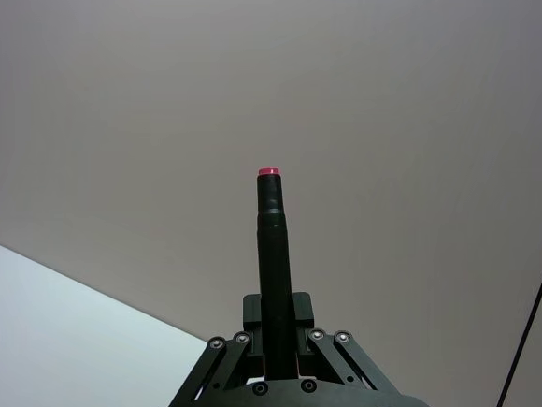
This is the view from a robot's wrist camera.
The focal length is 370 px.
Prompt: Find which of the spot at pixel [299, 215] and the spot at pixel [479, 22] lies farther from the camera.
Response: the spot at pixel [299, 215]

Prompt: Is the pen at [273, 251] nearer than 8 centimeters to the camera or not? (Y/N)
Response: N

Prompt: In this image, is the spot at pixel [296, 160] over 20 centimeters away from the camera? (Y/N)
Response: Y

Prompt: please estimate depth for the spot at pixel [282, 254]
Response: approx. 16.2 centimeters

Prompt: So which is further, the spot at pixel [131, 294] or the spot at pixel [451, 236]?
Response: the spot at pixel [131, 294]

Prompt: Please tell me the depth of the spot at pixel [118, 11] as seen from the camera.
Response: approx. 49.5 centimeters

